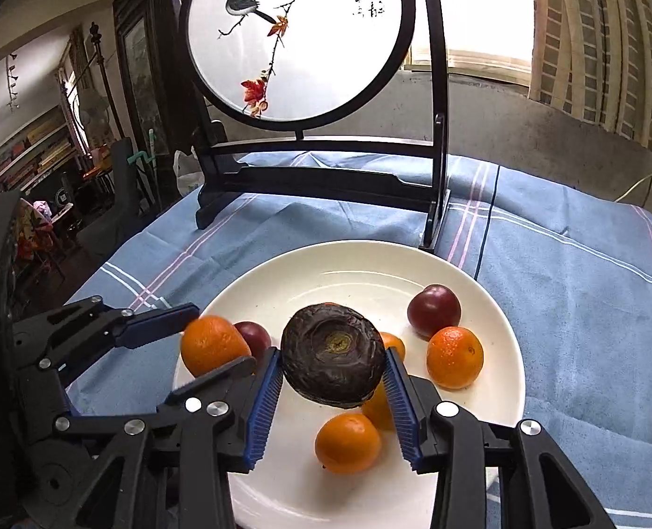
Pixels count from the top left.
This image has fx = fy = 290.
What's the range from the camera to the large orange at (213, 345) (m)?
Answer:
0.141 meters or so.
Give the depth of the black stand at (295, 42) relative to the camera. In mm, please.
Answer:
Close to 249 millimeters.
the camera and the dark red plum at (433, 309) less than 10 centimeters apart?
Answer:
Nope.
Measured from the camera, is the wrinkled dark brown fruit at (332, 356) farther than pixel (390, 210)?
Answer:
Nope.
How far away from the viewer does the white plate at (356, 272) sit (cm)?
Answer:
The white plate at (356, 272) sits about 27.2 centimeters away.
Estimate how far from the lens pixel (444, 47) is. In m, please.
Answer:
Around 0.189 meters.
